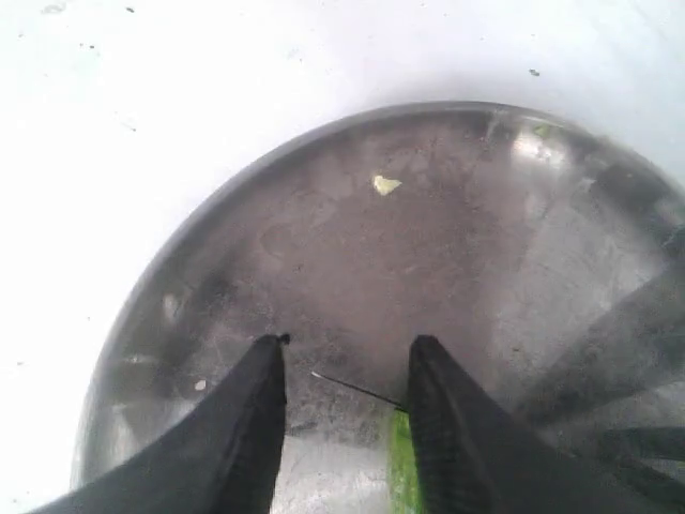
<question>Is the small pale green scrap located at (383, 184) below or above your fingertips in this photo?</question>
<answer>Above.</answer>
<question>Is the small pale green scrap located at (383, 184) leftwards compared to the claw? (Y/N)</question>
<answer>N</answer>
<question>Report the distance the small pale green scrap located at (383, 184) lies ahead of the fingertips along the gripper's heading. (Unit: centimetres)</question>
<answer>10.0 cm.</answer>
